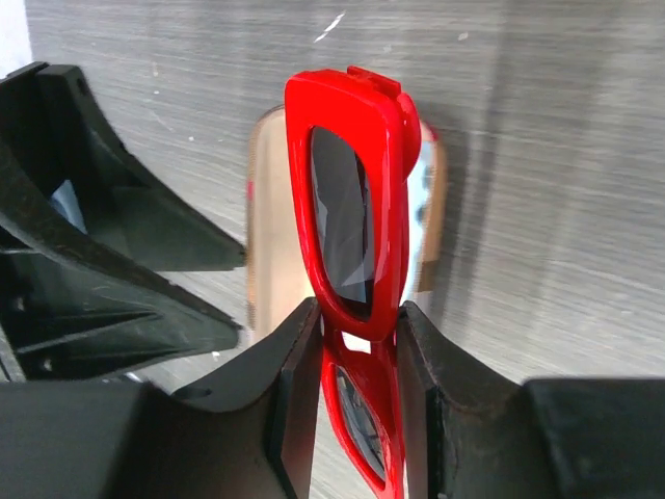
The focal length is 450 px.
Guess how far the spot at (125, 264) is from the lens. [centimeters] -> Roughly 17.6cm.
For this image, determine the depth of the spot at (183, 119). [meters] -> That's 0.367m.
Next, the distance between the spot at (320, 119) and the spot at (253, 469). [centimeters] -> Roughly 7.7cm.
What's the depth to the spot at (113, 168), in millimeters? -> That's 215mm.
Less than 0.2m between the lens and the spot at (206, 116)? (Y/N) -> N
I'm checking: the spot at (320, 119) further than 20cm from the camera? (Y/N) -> N
